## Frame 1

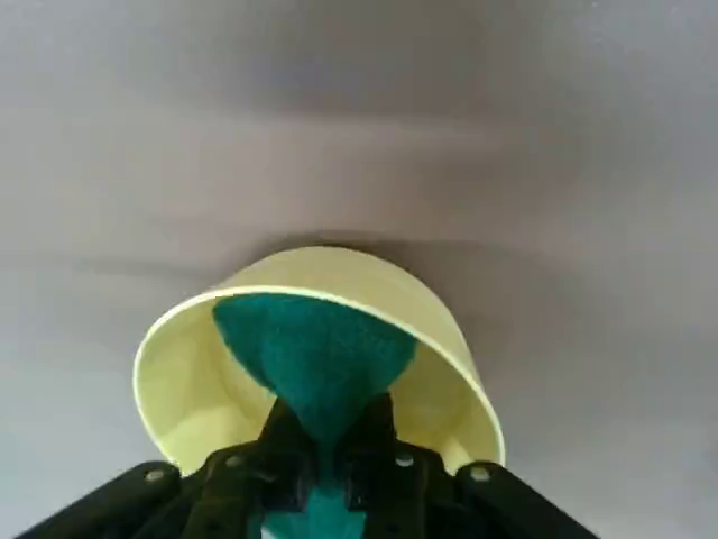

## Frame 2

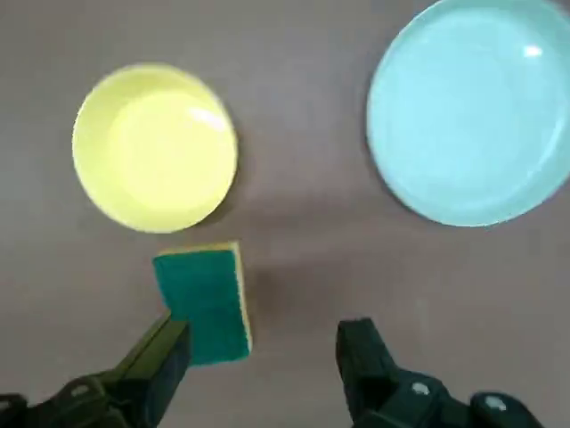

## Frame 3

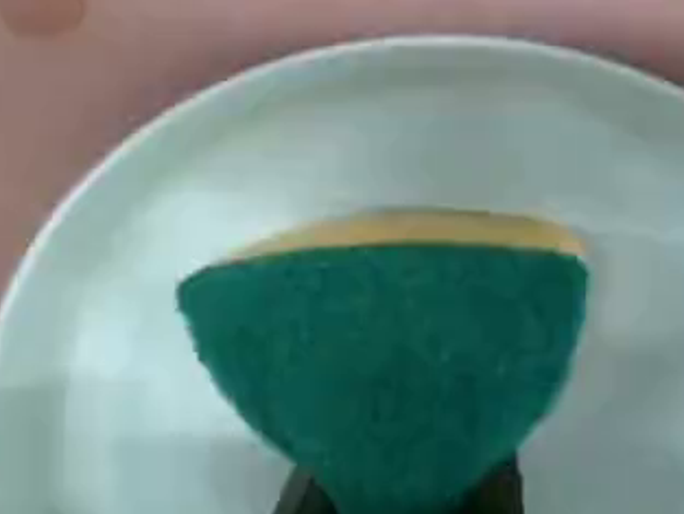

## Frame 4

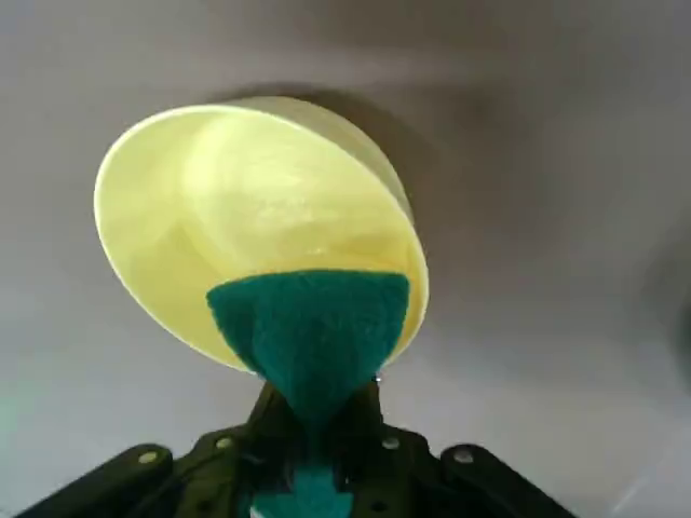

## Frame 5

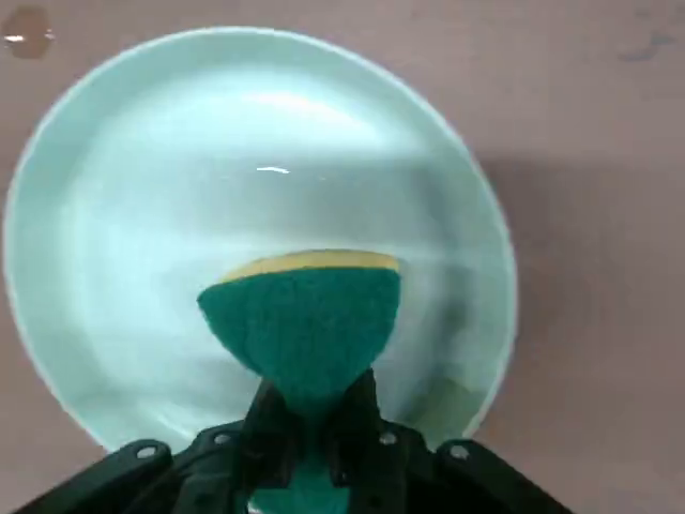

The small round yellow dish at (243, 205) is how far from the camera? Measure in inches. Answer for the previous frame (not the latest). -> 6.9 inches.
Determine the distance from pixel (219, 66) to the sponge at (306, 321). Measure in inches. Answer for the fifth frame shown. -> 3.4 inches.
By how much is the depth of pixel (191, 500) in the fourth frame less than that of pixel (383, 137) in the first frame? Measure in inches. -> 1.8 inches.
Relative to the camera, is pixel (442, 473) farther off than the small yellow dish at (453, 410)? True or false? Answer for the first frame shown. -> False.
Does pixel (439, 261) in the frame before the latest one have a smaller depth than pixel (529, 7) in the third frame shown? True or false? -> False.
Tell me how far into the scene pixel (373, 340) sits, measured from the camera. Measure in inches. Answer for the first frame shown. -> 4.9 inches.
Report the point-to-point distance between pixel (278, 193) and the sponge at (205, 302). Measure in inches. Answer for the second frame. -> 4.4 inches.
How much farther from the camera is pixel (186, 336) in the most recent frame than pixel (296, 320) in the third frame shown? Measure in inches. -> 1.8 inches.
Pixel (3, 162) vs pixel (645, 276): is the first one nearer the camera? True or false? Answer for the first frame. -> False.
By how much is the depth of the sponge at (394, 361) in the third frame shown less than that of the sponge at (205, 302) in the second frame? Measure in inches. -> 6.4 inches.
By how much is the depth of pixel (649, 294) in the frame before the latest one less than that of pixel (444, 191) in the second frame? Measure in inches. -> 5.2 inches.
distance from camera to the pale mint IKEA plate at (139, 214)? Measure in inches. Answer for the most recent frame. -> 6.2 inches.
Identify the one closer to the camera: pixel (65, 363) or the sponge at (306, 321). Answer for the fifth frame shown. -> The sponge at (306, 321).
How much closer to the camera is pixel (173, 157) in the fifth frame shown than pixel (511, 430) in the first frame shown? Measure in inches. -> 1.1 inches.
